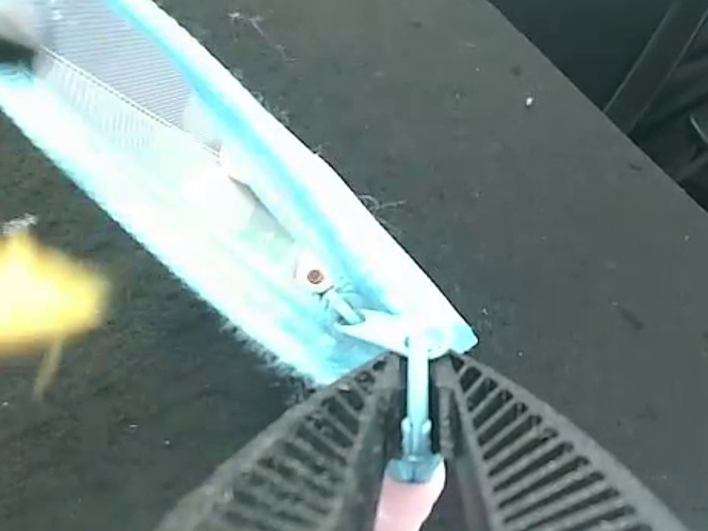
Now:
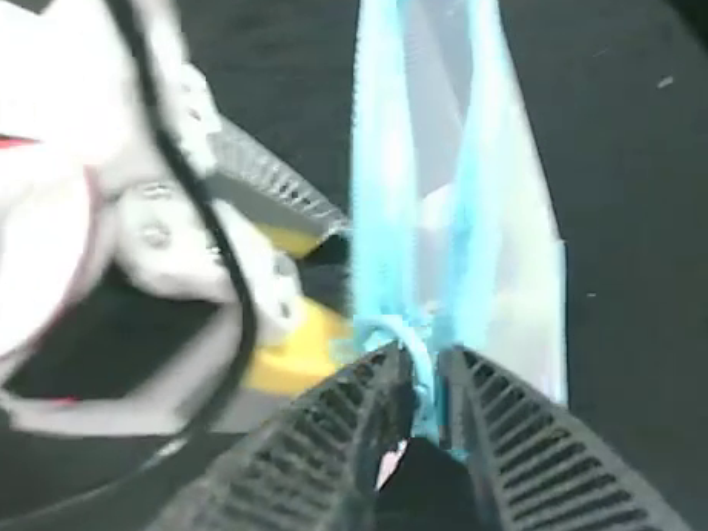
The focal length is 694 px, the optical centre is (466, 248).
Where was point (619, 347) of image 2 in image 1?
[525, 358]
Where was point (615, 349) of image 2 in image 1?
[520, 360]
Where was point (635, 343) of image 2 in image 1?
[540, 351]
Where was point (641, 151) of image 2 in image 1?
[517, 164]
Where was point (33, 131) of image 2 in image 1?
out of view
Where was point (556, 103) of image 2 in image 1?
[426, 122]
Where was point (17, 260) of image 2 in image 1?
out of view
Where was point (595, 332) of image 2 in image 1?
[497, 344]
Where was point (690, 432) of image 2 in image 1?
[610, 437]
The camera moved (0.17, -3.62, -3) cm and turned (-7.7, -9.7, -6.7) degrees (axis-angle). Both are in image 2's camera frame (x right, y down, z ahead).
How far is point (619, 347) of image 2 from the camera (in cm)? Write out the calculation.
Match in image 1: (525, 358)
Lens distortion: small
Corrected for the turn = (525, 358) rotated by (7.7, 9.7, 6.7) degrees = (636, 279)
Parallax in y = 279 − 347 = -68 px
Pixels from centre = 279 − 248 = 31 px
Depth = (focal length × move down − pixels from centre × move ahead) / parallax = (694 × (-3.62) − 31 × (-3)) / (-68) = (-2512.28 − (-93)) / (-68) = -2419.28 / (-68) = 35.6 cm
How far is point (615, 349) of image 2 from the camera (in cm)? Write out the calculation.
Match in image 1: (520, 360)
Lens distortion: small
Corrected for the turn = (520, 360) rotated by (7.7, 9.7, 6.7) degrees = (631, 280)
Parallax in y = 280 − 349 = -69 px
Pixels from centre = 280 − 248 = 32 px
Depth = (focal length × move down − pixels from centre × move ahead) / parallax = (694 × (-3.62) − 32 × (-3)) / (-69) = (-2512.28 − (-96)) / (-69) = -2416.28 / (-69) = 35.0 cm
